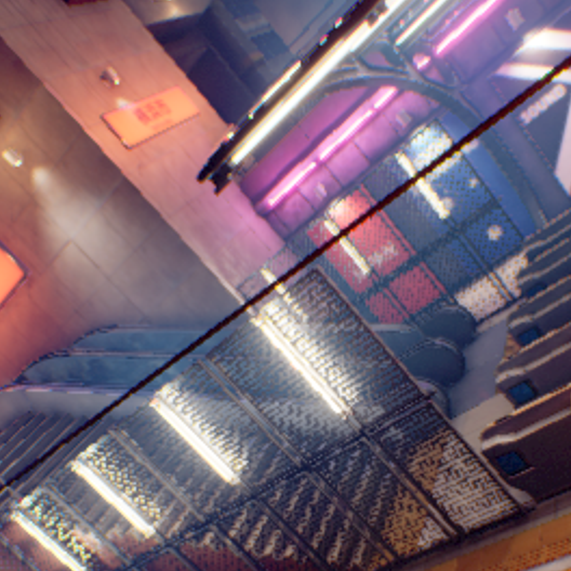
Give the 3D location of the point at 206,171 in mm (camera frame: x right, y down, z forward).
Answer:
(-860, -1187, 8359)

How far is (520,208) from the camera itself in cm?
2076

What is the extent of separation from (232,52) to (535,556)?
27.5 metres

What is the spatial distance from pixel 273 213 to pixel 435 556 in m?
15.1

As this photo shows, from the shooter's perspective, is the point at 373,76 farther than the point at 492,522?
Yes

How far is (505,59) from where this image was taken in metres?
19.7

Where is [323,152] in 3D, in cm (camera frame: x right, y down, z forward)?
(124, -378, 2224)

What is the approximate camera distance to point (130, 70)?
76.6 ft

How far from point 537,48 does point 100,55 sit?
12.4m

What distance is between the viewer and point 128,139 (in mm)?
21091

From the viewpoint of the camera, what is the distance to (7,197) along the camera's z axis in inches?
866

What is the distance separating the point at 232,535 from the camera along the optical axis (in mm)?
12896

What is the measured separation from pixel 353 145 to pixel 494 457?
13856 mm

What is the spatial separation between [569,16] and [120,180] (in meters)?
12.4

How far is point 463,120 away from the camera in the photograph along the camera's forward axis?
736 inches

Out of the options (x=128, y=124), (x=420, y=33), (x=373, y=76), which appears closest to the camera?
(x=373, y=76)

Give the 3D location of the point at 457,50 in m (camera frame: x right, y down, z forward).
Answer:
(4.70, -6.04, 19.98)

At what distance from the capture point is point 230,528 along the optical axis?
1332 cm

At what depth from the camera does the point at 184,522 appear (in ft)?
44.8

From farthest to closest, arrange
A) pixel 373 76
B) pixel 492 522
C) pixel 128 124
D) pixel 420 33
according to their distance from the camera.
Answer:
1. pixel 128 124
2. pixel 420 33
3. pixel 373 76
4. pixel 492 522

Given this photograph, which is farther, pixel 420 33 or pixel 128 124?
pixel 128 124

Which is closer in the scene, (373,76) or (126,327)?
(373,76)

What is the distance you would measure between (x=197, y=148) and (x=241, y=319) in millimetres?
6091
